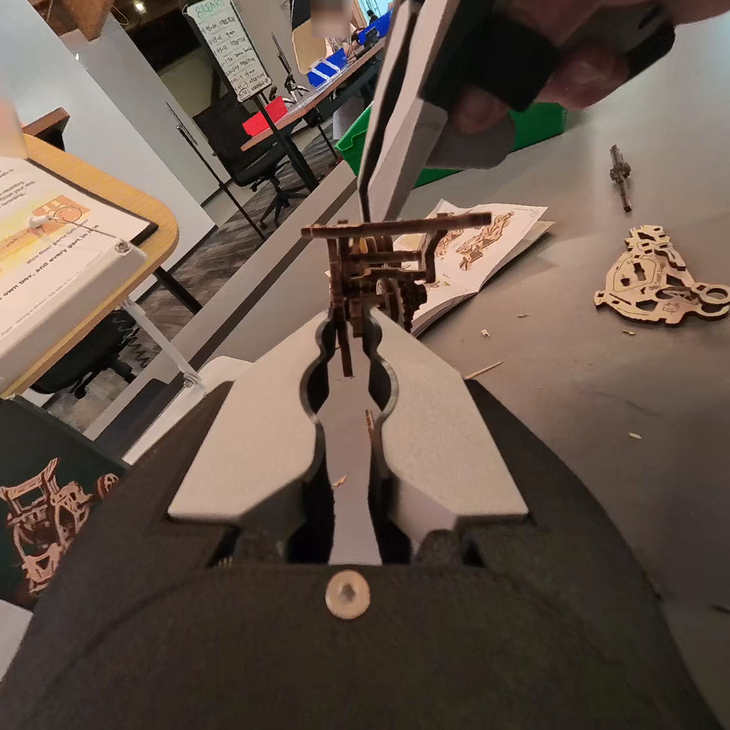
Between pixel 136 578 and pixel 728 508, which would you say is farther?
pixel 728 508

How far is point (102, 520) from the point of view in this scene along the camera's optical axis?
6.2 cm

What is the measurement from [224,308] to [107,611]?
594 mm

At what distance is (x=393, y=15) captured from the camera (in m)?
0.170

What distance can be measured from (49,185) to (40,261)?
95 millimetres

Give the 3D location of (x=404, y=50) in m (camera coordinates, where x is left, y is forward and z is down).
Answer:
(-0.017, 0.155, -0.143)

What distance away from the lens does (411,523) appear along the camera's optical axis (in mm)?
72

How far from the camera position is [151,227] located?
31.5 cm

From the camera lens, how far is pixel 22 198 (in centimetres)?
30.2

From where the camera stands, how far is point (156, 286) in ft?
14.002

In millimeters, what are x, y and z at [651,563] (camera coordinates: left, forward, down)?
(-114, 153, 79)

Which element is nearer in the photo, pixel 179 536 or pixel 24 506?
pixel 179 536

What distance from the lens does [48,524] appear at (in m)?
0.218

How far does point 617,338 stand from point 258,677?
0.806 feet

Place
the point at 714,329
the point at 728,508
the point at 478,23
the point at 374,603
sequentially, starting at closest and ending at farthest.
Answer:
1. the point at 374,603
2. the point at 478,23
3. the point at 728,508
4. the point at 714,329

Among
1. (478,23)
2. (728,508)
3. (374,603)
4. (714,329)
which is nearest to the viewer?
(374,603)

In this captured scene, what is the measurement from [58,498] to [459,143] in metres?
0.304

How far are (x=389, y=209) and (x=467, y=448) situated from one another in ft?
0.414

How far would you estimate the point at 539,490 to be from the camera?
70mm

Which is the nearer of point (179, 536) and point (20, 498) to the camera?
point (179, 536)

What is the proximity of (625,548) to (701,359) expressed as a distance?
0.185 m

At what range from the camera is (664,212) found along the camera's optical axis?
263mm

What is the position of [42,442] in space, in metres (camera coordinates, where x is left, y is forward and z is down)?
(0.200, 0.214, 0.047)
